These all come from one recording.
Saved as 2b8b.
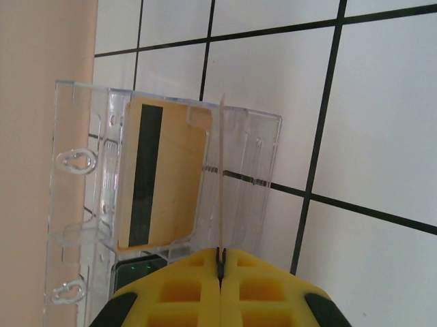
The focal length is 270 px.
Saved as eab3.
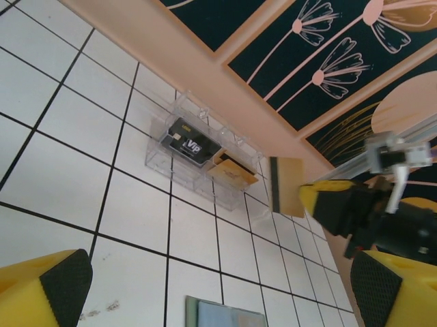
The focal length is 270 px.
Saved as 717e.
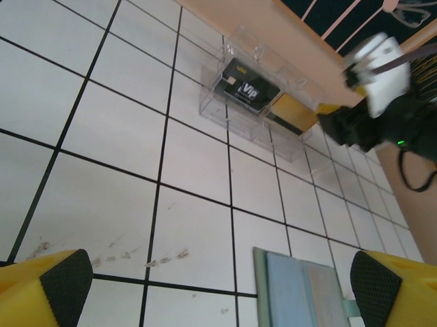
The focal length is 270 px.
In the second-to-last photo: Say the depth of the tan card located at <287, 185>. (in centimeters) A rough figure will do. 37 centimeters
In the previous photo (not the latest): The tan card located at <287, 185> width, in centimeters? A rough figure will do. 4 centimeters
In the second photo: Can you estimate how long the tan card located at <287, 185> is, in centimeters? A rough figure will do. 8 centimeters
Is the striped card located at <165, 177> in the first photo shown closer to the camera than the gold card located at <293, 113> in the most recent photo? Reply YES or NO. YES
